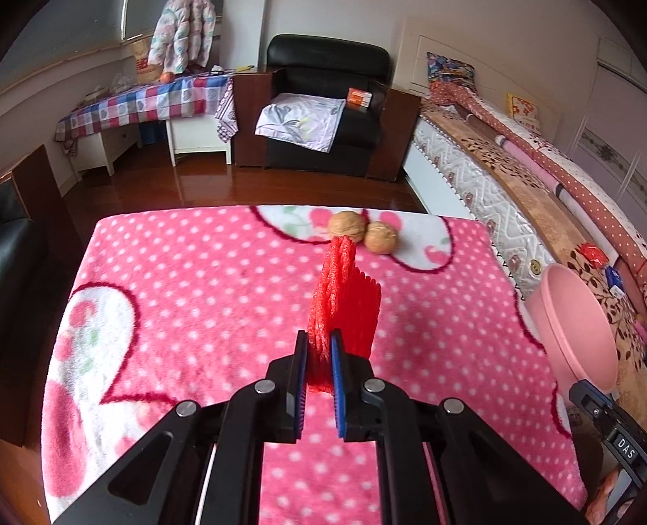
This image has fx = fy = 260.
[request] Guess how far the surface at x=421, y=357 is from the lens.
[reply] 19.3 cm
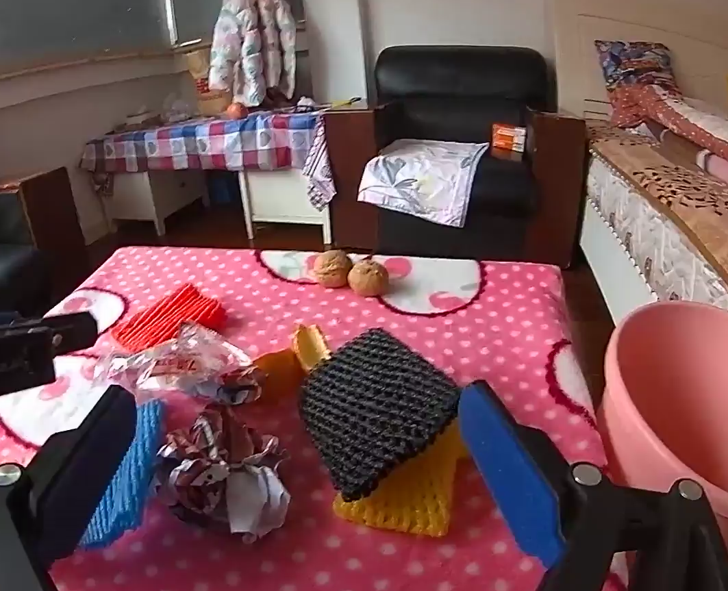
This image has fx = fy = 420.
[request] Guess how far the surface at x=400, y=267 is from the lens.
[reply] 42.5 cm
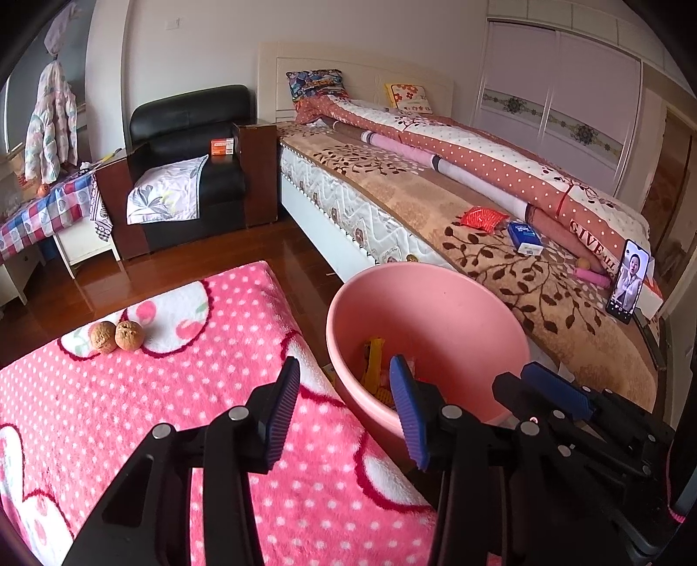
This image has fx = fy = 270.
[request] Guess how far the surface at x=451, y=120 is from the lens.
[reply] 175.9 cm
